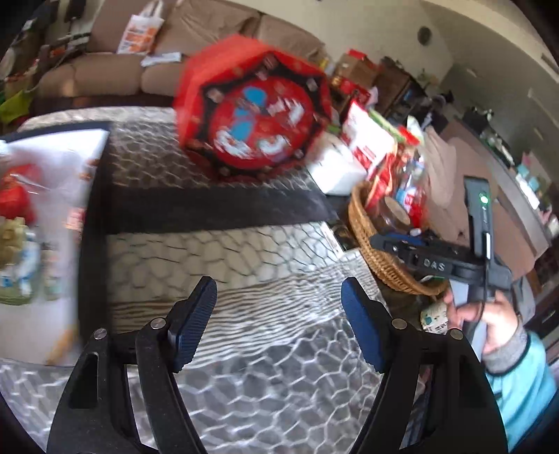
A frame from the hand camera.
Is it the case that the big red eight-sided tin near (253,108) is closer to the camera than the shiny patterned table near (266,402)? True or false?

false

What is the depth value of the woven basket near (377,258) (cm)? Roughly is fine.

The woven basket near (377,258) sits about 39 cm away.

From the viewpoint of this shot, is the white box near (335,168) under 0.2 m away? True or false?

false

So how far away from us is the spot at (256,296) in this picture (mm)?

The spot at (256,296) sits about 281 mm away.

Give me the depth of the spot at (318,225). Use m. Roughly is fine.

Its depth is about 0.44 m.

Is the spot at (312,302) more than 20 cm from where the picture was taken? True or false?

true

